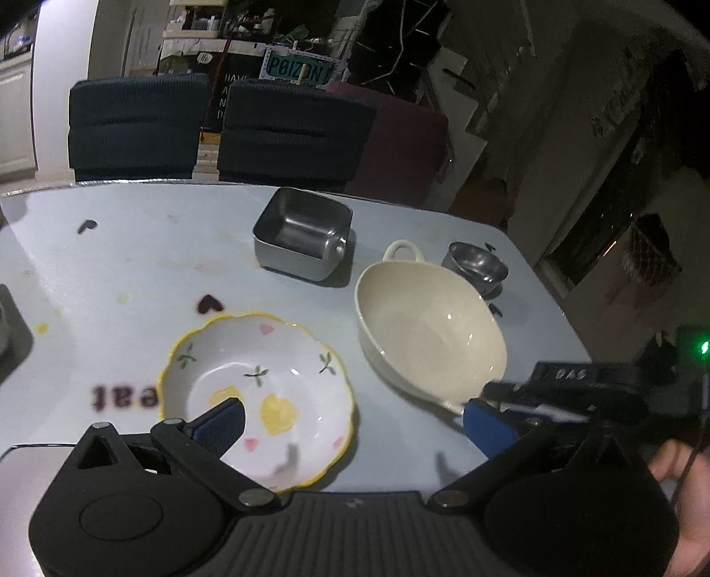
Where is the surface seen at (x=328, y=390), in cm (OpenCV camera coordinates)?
(-2.1, 5.4, 27.1)

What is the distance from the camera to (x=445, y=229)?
58.7cm

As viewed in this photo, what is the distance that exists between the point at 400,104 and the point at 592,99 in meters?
1.600

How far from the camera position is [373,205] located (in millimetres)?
559

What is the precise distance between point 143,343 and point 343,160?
0.750m

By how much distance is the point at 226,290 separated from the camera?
0.333 meters

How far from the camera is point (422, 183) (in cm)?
210.1

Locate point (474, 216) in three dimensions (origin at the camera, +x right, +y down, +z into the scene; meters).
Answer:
(1.042, -0.935, 2.620)

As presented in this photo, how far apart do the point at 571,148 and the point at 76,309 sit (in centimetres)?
289.2

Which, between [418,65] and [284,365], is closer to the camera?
[284,365]

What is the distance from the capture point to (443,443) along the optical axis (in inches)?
11.96

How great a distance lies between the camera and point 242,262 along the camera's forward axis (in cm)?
36.7

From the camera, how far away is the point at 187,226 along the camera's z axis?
373 mm

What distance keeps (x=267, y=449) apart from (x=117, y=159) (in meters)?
0.828

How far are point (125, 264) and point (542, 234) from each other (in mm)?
2830

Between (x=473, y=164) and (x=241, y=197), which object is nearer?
(x=241, y=197)

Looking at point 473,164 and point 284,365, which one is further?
point 473,164

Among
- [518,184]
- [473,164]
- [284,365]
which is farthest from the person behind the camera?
[518,184]

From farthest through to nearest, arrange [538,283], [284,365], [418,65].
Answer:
[418,65], [538,283], [284,365]

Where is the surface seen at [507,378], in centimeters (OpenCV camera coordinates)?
(20.0, 7.0, 39.4)

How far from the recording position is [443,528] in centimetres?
5.0

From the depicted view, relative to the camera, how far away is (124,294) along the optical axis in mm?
283

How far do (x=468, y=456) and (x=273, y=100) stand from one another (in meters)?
0.803
